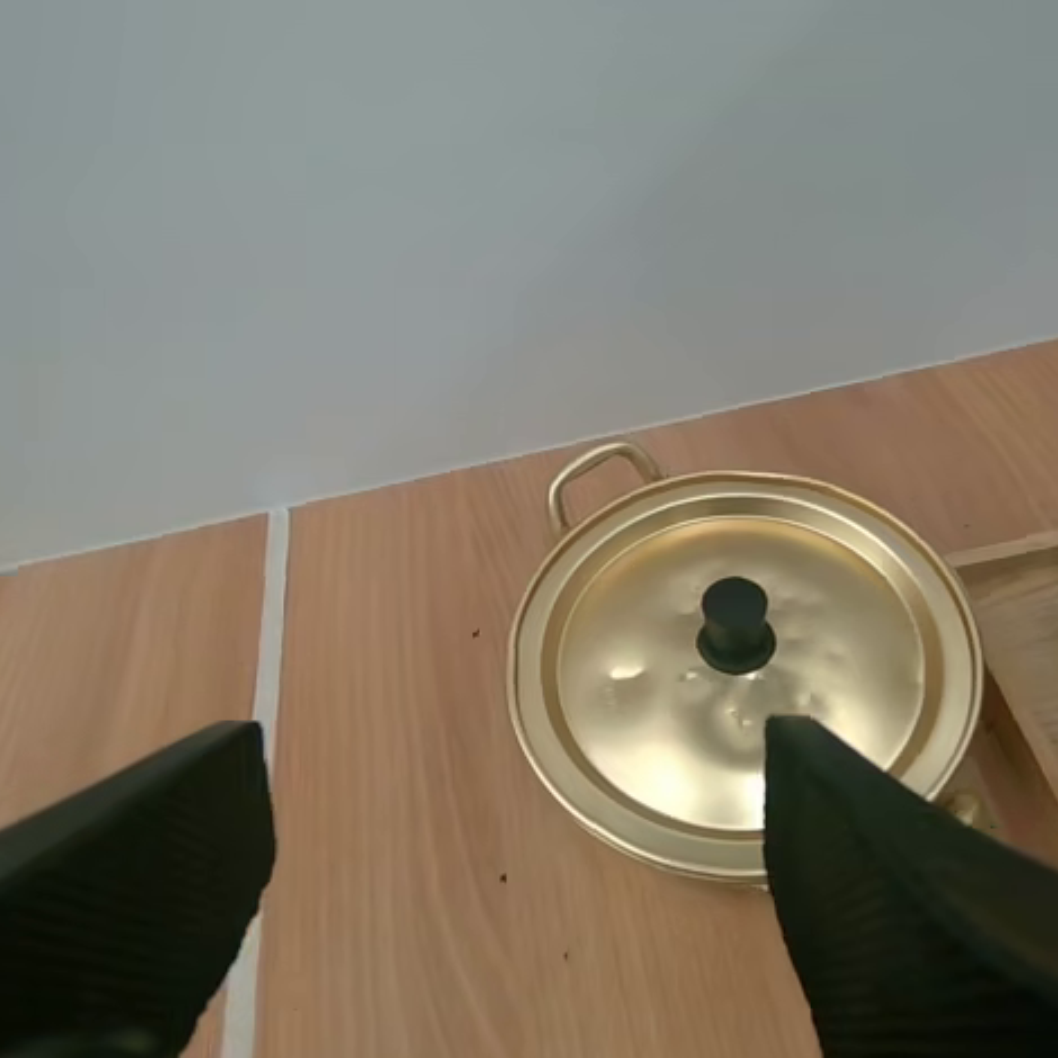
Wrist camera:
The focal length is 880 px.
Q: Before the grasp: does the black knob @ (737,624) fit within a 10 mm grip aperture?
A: no
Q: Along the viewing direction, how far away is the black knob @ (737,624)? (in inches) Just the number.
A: 11.6
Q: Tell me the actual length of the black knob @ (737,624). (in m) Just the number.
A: 0.034
